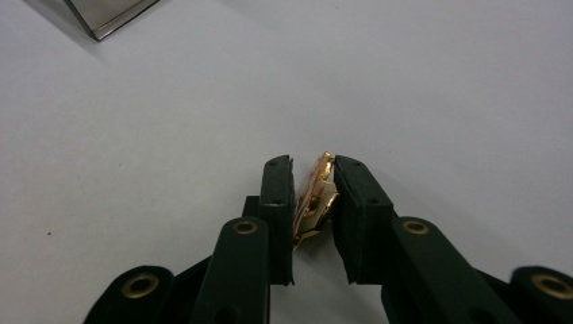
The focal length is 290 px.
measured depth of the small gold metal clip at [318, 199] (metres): 0.086
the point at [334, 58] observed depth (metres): 0.147
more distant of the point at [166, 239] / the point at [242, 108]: point at [242, 108]
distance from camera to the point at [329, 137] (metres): 0.126
